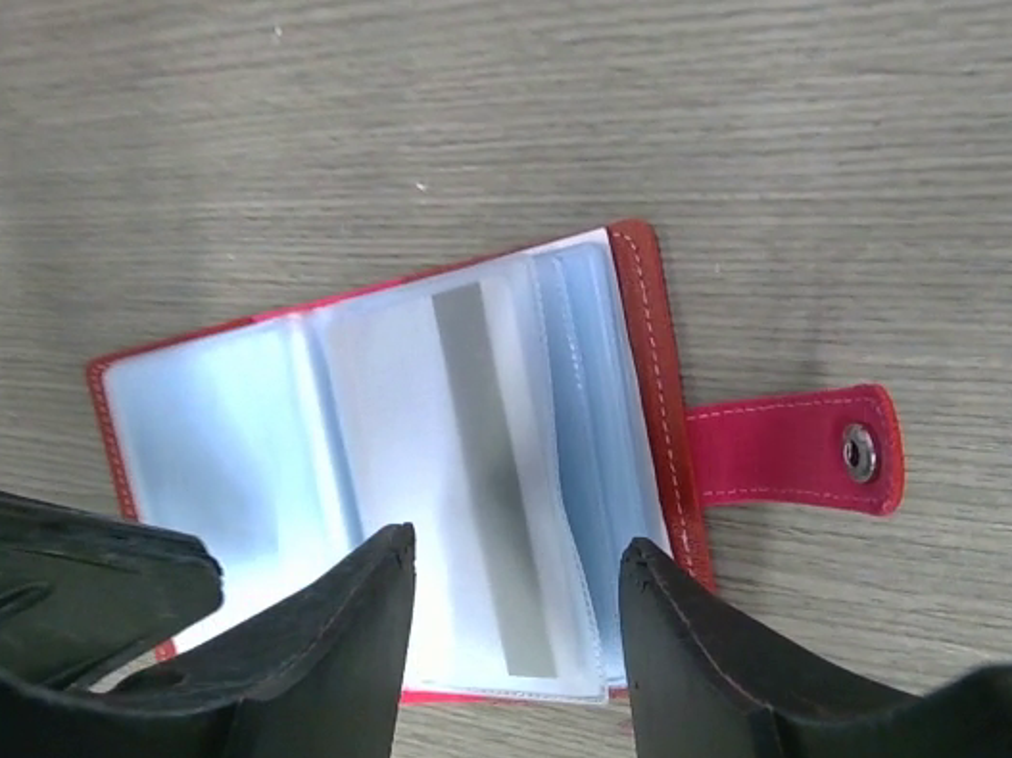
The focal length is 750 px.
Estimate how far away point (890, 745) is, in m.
0.045
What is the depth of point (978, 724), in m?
0.038
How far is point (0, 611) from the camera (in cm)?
14.3
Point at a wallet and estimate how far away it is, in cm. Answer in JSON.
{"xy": [488, 402], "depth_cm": 16.6}
